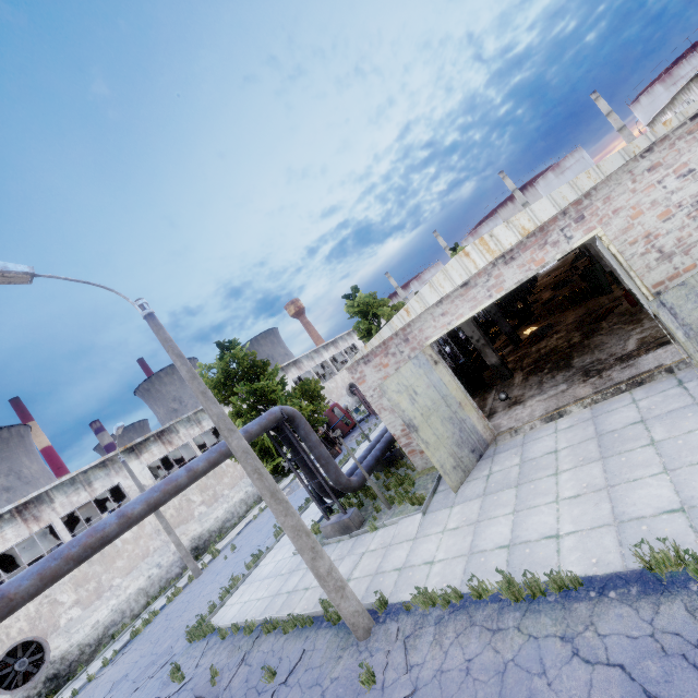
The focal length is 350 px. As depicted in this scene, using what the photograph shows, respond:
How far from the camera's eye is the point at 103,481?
80.0 feet

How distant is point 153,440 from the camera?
2794 cm

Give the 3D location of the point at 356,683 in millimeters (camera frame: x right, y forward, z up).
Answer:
(133, 6547, -6271)

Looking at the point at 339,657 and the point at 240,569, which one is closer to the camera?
the point at 339,657

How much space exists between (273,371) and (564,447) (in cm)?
1110

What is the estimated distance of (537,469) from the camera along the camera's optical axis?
8.89m

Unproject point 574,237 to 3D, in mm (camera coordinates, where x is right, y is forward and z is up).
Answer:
(5939, 9203, 2948)

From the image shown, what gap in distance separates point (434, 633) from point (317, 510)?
12134mm

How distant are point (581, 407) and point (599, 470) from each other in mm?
3183

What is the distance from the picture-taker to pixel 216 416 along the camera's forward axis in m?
7.79

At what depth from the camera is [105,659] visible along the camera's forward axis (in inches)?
683

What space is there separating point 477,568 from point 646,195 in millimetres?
9353

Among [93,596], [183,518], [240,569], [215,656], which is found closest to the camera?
[215,656]

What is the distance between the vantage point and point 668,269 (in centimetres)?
850

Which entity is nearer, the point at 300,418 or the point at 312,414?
the point at 300,418

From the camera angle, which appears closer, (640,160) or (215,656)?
(640,160)

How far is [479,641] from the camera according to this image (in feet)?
18.7

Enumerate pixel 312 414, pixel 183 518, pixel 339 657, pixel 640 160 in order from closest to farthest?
pixel 339 657, pixel 640 160, pixel 312 414, pixel 183 518

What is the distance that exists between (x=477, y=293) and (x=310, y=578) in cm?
1073

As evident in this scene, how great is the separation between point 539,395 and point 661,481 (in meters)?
6.61

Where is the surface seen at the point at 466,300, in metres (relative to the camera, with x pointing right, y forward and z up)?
(3.70, 11.00, 1.53)

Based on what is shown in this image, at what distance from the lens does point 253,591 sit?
1372 centimetres

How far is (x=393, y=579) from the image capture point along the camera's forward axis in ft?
28.4
